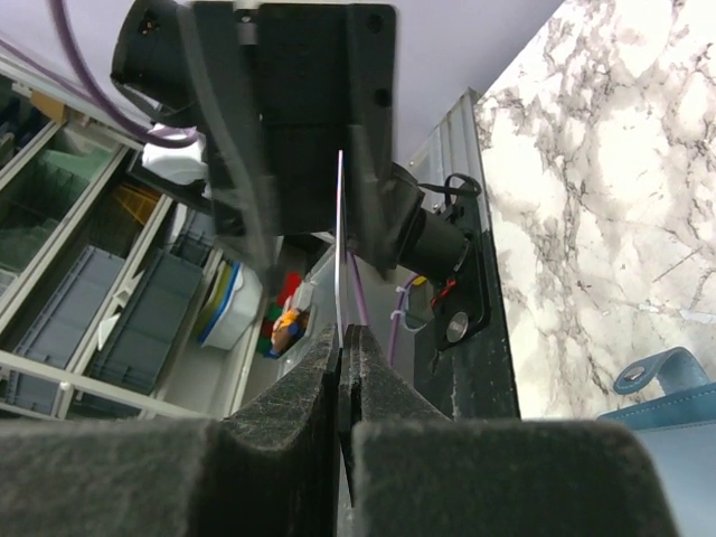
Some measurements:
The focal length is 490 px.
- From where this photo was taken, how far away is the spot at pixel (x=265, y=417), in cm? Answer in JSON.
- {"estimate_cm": 7.7}
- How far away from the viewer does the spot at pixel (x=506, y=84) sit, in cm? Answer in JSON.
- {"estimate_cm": 58.3}
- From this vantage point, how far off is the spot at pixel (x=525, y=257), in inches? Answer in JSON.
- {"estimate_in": 16.3}
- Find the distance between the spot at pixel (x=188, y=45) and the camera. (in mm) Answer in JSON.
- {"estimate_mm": 189}
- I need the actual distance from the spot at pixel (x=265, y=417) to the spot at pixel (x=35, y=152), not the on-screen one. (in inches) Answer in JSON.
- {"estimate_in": 111.0}
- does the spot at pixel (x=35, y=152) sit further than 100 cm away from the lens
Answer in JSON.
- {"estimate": true}
